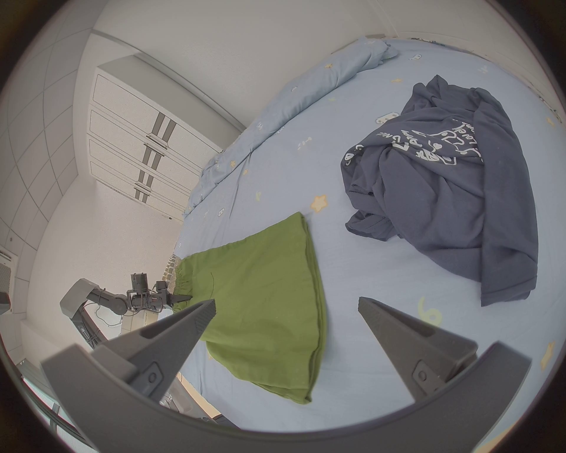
From the viewpoint of this photo, point (256,362) is eighteen centimetres away.
From the viewpoint of this photo, point (391,272) is fourteen centimetres away.
The segment joining point (391,272) and point (416,247) has a length of four centimetres.
Depth-wise, of point (283,131) and point (416,247), the nearer is point (416,247).
Taking point (297,350) as the reference, point (398,117) is farther away by three centimetres.
Point (235,190) lies at roughly fifty-seven centimetres from the camera.
The Euclidean distance from point (398,117) to point (256,362) measures forty-six centimetres.
The distance from point (283,131) to point (297,350) is sixty-five centimetres.
